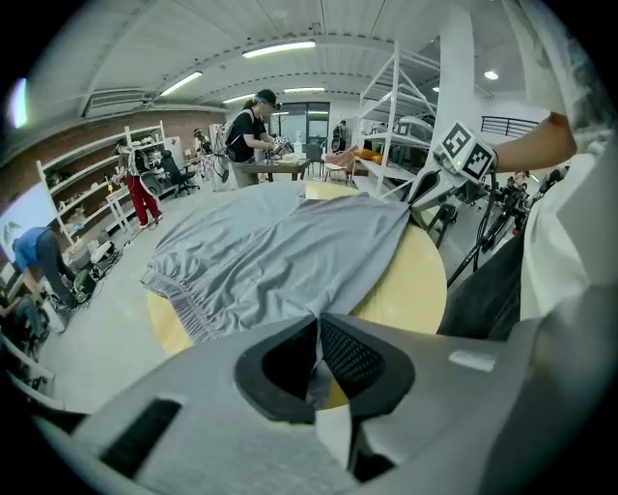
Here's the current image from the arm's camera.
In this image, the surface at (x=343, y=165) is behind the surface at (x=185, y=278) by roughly 2.768 m.
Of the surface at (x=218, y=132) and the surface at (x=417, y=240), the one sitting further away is the surface at (x=218, y=132).
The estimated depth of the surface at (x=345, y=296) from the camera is 0.172 m.
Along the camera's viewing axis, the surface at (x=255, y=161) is 1.433 m out.
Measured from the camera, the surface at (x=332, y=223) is 0.298 m away.
